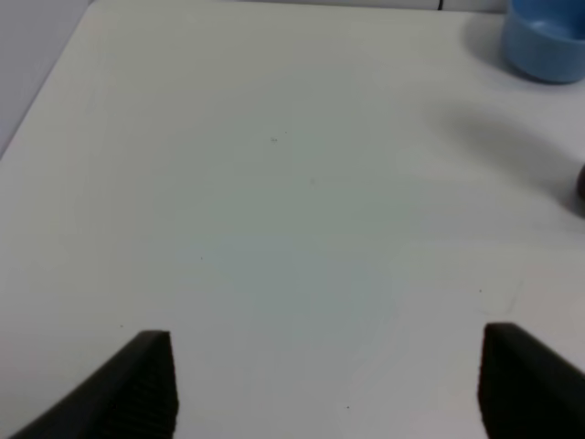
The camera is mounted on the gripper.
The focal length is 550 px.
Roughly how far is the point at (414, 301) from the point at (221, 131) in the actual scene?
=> 24.1 centimeters
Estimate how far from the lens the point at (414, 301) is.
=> 39.5 centimeters
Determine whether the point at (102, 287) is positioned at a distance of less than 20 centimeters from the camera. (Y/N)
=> N
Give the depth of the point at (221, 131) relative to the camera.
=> 51.9 centimeters
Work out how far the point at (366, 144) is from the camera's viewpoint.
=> 50.3 centimeters
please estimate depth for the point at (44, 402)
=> 35.4 centimeters
